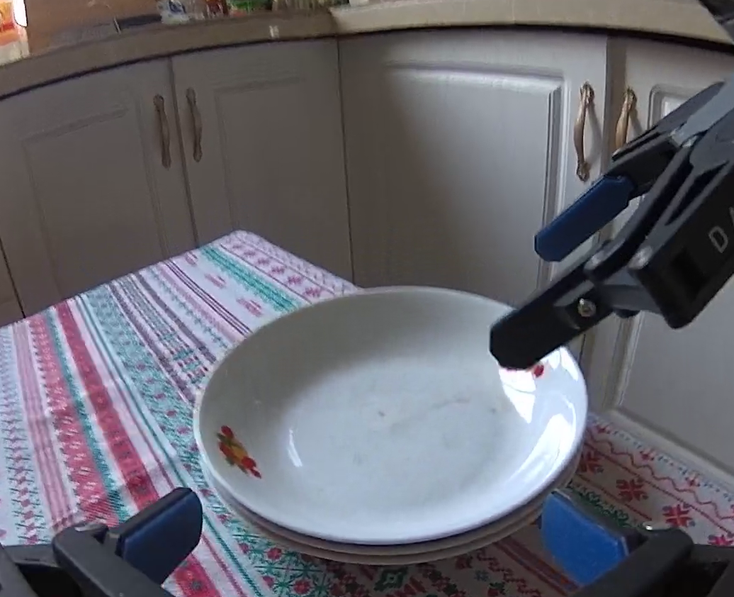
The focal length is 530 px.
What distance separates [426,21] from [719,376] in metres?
0.71

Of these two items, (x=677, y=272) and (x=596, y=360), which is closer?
(x=677, y=272)

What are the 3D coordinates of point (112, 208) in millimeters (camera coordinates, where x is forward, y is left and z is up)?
(889, 467, 177)

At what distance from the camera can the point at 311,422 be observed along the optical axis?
0.26 meters

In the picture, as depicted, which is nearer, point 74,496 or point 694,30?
point 74,496

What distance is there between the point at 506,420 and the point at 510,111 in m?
0.65

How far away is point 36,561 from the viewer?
0.251 ft

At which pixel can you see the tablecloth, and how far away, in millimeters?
(47,403), 313 millimeters

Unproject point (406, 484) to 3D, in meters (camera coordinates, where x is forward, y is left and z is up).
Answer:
(0.222, -0.017, -0.082)

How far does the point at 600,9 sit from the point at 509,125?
26.0cm

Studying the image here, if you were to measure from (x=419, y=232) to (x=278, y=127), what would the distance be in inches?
14.21

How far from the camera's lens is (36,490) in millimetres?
240

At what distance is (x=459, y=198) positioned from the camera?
0.93 m

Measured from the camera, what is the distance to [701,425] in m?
0.67

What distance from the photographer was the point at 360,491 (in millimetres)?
220

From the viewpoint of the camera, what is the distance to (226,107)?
3.138 ft

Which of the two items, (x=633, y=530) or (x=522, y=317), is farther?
(x=522, y=317)

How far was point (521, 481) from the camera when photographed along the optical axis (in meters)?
0.20
